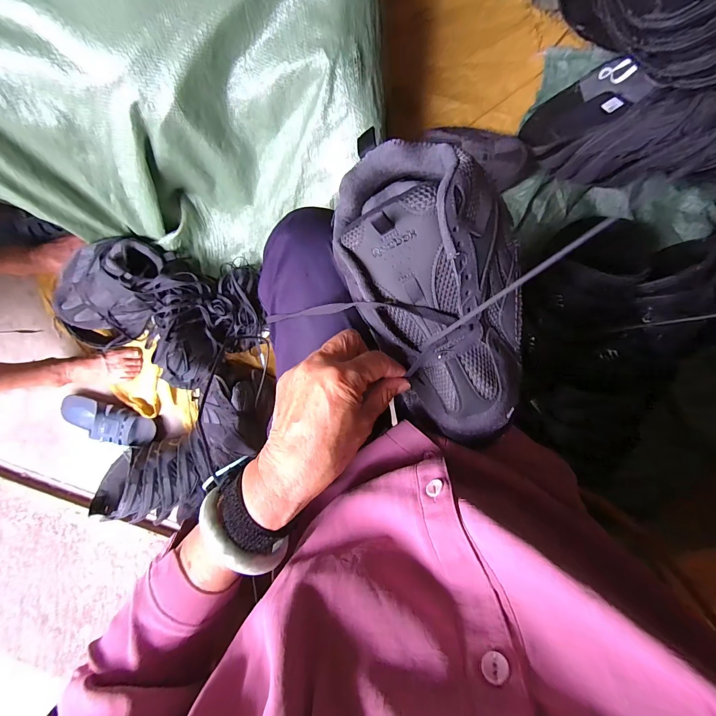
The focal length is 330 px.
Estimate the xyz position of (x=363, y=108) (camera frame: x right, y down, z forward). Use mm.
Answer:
(8, -361, 478)

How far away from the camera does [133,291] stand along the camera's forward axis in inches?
26.11

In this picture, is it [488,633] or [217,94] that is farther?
[217,94]

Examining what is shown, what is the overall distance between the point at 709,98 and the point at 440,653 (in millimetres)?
847

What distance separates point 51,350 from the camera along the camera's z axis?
82.0 cm

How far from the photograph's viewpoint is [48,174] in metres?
0.530

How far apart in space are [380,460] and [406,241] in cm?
19.6

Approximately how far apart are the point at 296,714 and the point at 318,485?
10.7cm

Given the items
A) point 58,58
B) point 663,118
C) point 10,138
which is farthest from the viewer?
point 663,118

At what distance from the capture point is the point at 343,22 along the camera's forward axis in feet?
1.432

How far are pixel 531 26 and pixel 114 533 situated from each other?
159.0cm

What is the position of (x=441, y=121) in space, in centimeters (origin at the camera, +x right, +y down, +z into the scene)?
(18.0, -51.2, 71.3)

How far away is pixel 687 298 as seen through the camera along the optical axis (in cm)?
59.4

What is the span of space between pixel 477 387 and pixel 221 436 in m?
0.546

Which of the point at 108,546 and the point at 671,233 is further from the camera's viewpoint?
the point at 108,546

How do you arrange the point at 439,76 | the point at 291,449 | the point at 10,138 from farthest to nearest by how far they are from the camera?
1. the point at 439,76
2. the point at 10,138
3. the point at 291,449

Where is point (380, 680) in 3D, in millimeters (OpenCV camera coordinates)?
(11, 161, 164)

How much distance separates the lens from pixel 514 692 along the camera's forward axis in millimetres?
148

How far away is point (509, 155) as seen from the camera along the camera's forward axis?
637 mm

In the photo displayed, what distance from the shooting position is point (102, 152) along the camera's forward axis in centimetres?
52.0

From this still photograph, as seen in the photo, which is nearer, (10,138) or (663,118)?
(10,138)

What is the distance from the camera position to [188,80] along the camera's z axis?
45.4 centimetres

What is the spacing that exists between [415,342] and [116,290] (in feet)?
2.160
